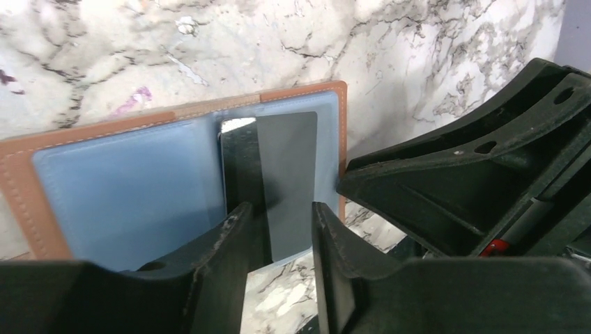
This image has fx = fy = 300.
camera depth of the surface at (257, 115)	5.7 in
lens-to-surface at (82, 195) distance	4.3 in
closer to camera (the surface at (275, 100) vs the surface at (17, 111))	The surface at (17, 111)
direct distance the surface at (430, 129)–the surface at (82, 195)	10.1 in
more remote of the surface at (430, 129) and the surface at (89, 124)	The surface at (430, 129)
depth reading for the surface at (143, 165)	4.7 in
